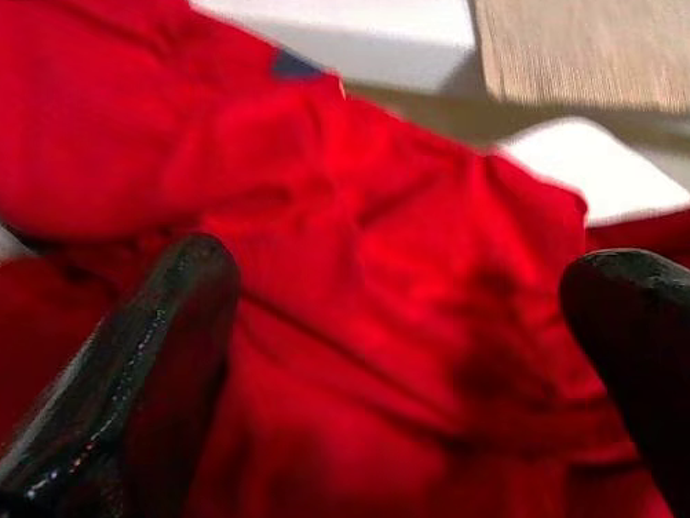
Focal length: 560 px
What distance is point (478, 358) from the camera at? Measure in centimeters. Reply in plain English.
Its depth is about 11.8 cm.

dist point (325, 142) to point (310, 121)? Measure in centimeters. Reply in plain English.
Roughly 0.8 cm.

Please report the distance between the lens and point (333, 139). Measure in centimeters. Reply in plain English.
I'd say 14.5 cm.

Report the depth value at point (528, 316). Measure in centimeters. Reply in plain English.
It's 12.5 cm away.

